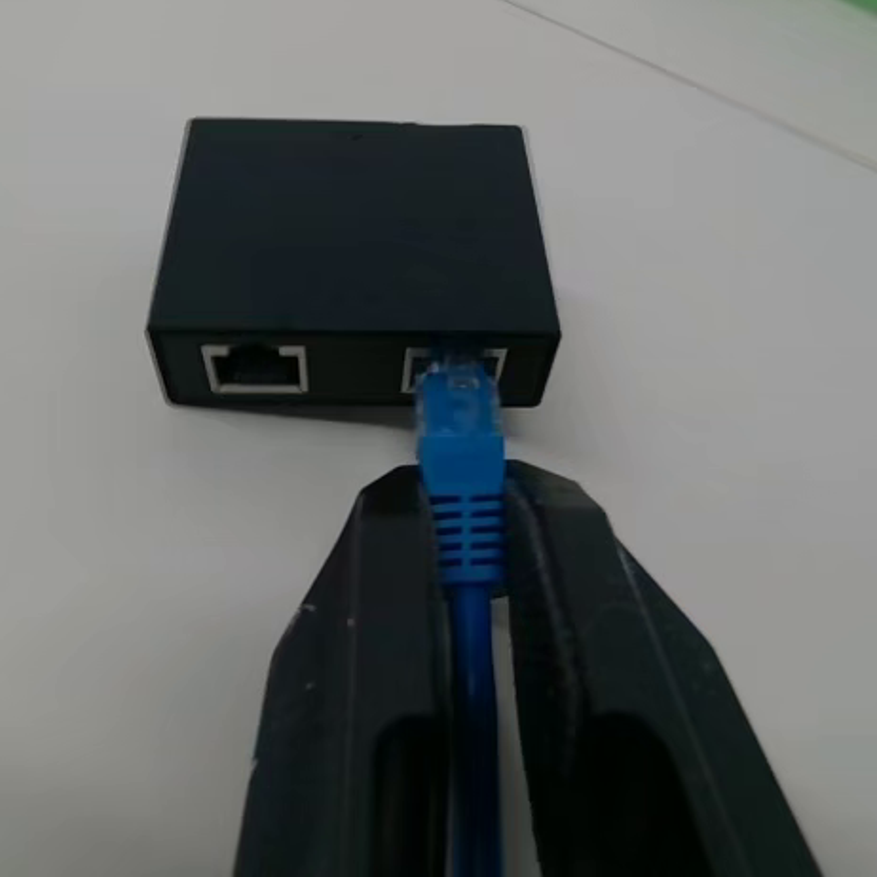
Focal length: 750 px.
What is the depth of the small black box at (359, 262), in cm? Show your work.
Physical span ≈ 5.3 cm
Endpoints: (162, 261), (546, 263)
Apparent span = √((546 - 162)² + (263 - 261)²) = 384 px
Depth = focal length × physical span / apparent span = 750 × 5.3 / 384 = 10.4 cm
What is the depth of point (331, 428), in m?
0.120
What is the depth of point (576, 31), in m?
0.226
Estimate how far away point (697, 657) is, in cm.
6.4
